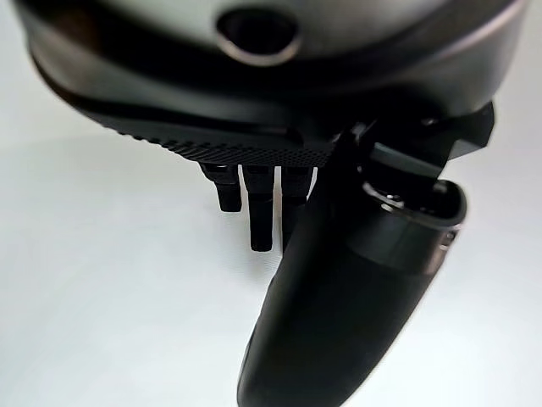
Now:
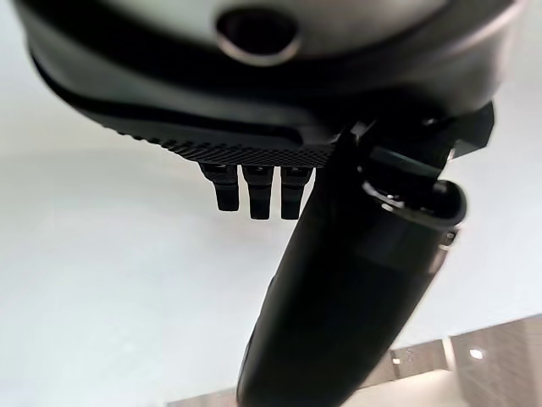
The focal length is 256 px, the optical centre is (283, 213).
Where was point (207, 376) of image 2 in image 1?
hidden
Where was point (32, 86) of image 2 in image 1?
hidden
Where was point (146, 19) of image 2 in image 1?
on the gripper
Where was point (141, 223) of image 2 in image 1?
hidden
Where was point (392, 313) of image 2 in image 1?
on the gripper
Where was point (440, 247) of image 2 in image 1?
on the gripper
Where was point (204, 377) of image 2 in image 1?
hidden
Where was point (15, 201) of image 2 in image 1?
[124, 157]
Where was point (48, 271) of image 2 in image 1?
[156, 239]
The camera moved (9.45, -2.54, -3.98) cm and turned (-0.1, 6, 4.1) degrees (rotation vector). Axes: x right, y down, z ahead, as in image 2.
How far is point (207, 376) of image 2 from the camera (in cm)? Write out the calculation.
In image 1: hidden, so can't triangulate
Depth: about 24.1 cm
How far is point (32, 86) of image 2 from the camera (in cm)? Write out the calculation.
In image 1: hidden, so can't triangulate
Depth: about 24.6 cm
